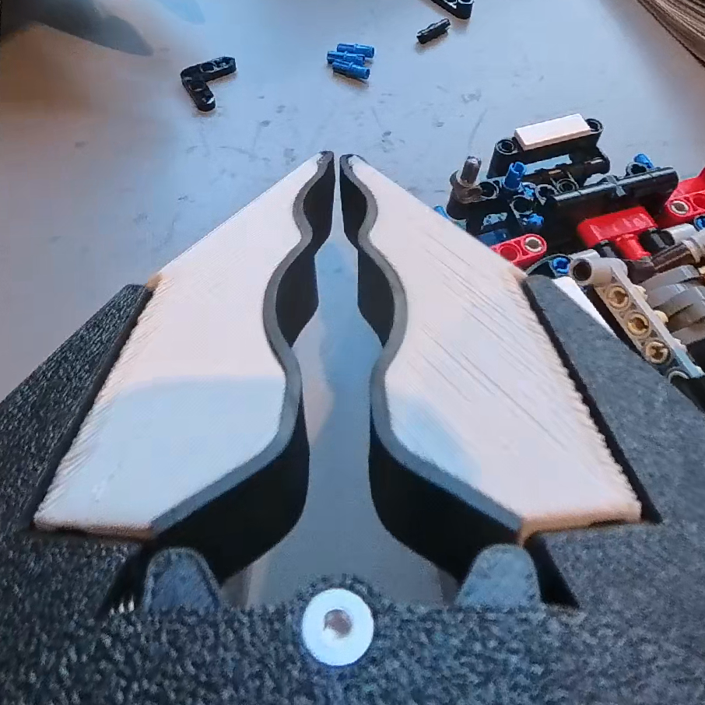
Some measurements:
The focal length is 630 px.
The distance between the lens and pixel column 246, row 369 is 83 millimetres.
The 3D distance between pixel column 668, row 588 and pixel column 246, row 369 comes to 51 millimetres.
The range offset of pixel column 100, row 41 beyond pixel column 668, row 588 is 182 millimetres.
